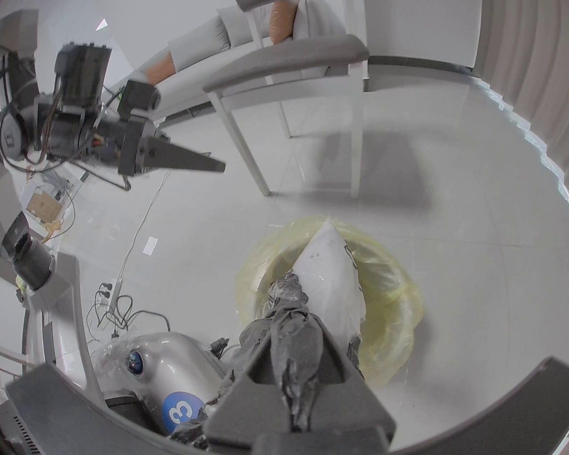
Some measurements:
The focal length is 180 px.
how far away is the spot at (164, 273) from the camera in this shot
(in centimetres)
66.3

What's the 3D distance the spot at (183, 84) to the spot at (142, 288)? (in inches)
59.4

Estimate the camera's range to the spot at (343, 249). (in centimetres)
13.9

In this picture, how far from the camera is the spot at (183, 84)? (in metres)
1.138

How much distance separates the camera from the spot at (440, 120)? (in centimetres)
66.9

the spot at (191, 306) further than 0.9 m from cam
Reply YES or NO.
NO.

